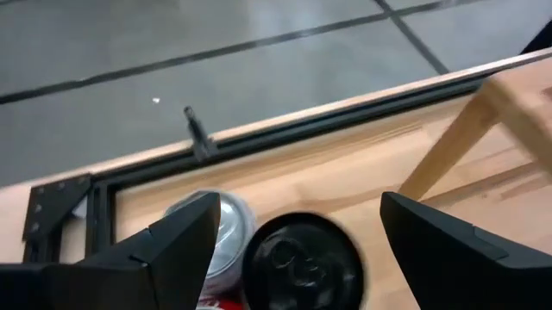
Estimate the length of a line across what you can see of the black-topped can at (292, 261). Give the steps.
Physical size ≈ 5.7 cm
Opposite edges: (243, 261), (360, 261)
Size in the image = 360 - 243 = 117 px
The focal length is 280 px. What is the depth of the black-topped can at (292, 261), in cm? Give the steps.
Depth = focal length × physical size / size in the image = 280 × 5.7 / 117 = 13.6 cm
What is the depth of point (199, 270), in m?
0.09
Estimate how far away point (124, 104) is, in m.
1.51
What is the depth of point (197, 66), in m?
1.65
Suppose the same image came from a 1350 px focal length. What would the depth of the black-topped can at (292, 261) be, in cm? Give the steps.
Depth = focal length × physical size / size in the image = 1350 × 5.7 / 117 = 65.8 cm
